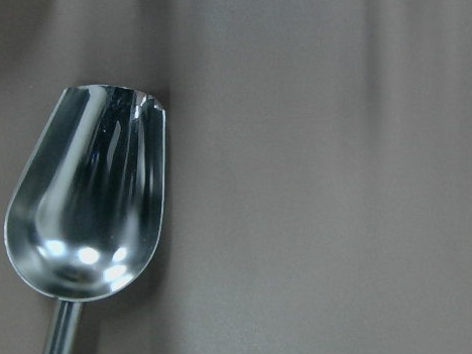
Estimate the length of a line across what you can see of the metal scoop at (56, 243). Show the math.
Physical size ≈ 8.5 cm
Edges: (5, 220), (135, 279)
Size in the image = √((135 − 5)² + (279 − 220)²) = 143 px
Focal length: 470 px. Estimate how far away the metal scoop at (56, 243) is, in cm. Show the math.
Distance = focal length × physical size / size in the image = 470 × 8.5 / 143 = 27.9 cm
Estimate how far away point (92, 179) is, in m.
0.293
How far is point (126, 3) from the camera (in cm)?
32.9
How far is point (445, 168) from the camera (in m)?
0.344
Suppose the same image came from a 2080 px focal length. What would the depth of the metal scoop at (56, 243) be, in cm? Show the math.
Distance = focal length × physical size / size in the image = 2080 × 8.5 / 143 = 123.6 cm
